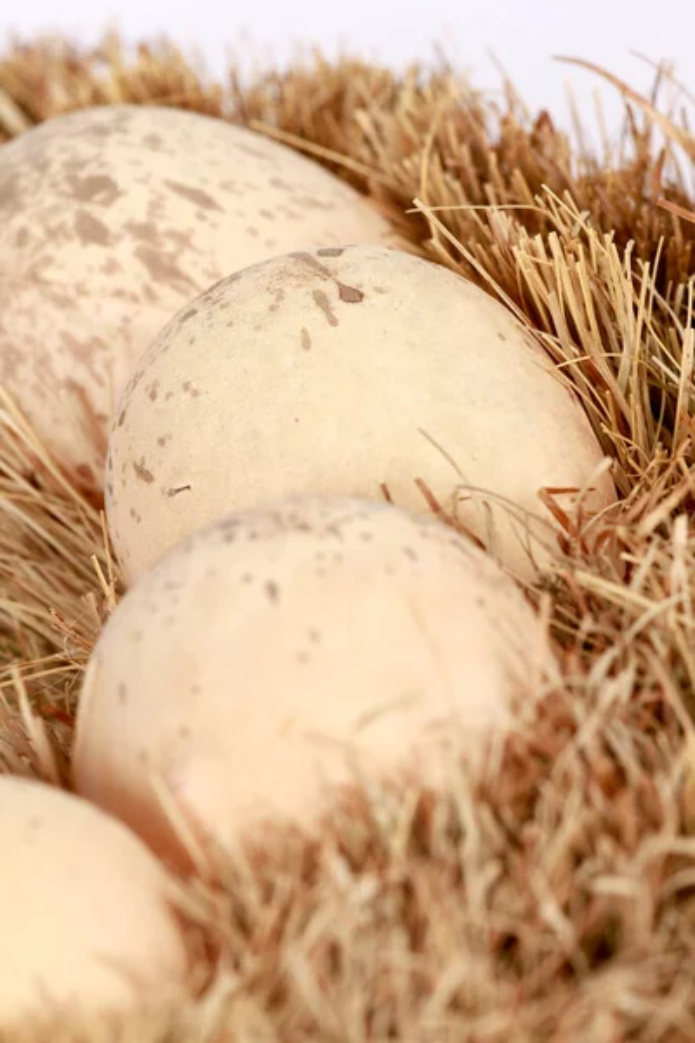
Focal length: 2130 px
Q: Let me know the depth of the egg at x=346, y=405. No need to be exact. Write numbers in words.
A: twenty-two centimetres
